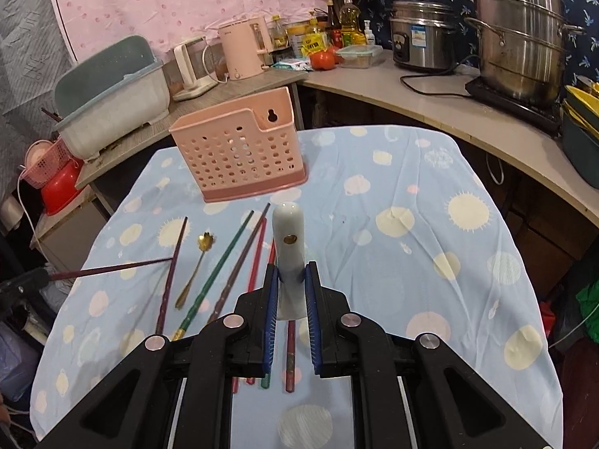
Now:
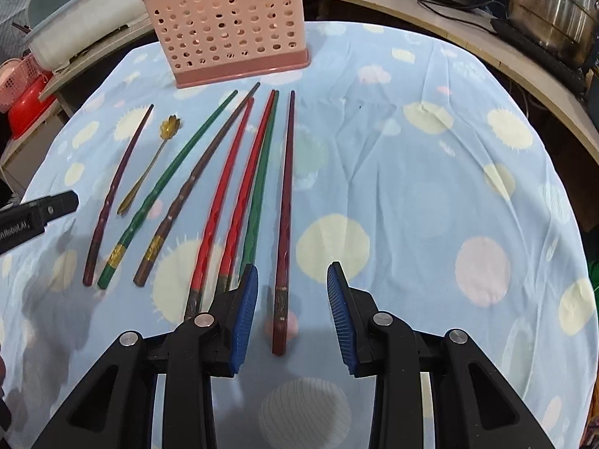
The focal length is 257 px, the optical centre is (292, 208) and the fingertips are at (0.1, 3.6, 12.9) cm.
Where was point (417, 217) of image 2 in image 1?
[378, 303]
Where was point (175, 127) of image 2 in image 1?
[210, 242]
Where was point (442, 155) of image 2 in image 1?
[401, 253]
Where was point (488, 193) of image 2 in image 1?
[435, 278]
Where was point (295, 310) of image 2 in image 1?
[299, 366]
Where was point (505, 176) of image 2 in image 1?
[452, 261]
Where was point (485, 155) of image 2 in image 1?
[437, 246]
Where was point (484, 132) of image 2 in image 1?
[441, 223]
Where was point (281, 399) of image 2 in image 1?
[292, 417]
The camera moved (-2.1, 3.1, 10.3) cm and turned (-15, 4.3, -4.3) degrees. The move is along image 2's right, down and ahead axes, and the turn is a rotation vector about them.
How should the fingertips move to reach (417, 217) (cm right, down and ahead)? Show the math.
Same point in image 1: (378, 303)
Lens distortion: small
With the camera's turn undone = (378, 303) rotated by (15, -4.3, 4.3) degrees = (348, 236)
Parallax in x = 348 − 417 = -69 px
Pixels from centre = 348 − 292 = 56 px
Depth = (focal length × move right − pixels from centre × move ahead) / parallax = (257 × (-2.1) − 56 × 10.3) / (-69) = (-539.7 − 576.8) / (-69) = -1116.5 / (-69) = 16.2 cm
Right of the camera ≈ 8.6 cm
Down from the camera ≈ 0.6 cm
From the fingertips = (right, down, depth) − fingertips = (8.6, 0.6, 16.2) − (0.1, 3.6, 12.9) = (8.5, -3.0, 3.3) cm
Between the fingers? no
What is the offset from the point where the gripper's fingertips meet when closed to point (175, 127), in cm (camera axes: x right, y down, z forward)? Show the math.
Same point in image 1: (210, 242)
Lens distortion: too large to triangulate
Estimated depth ≈ 23.6 cm
Right of the camera ≈ -12.1 cm
Down from the camera ≈ -8.5 cm
From the fingertips = (right, down, depth) − fingertips = (-12.1, -8.5, 23.6) − (0.1, 3.6, 12.9) = (-12.2, -12.1, 10.7) cm
Between the fingers? no
